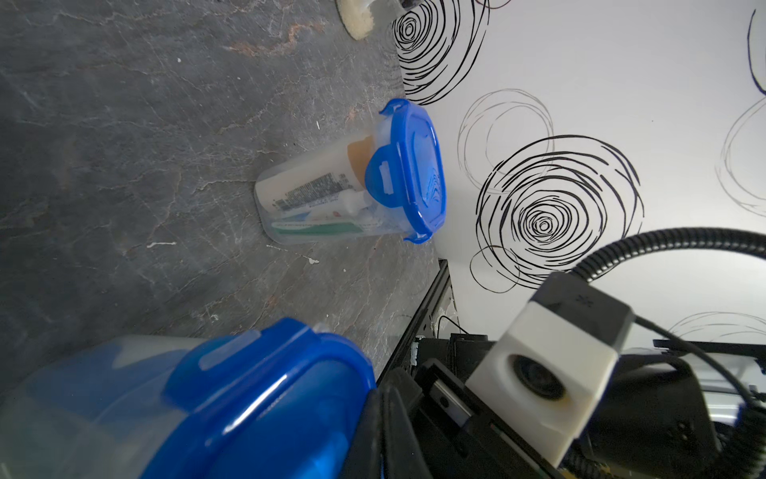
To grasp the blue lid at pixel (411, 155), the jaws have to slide right.
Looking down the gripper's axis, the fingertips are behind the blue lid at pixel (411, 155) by 104 mm.
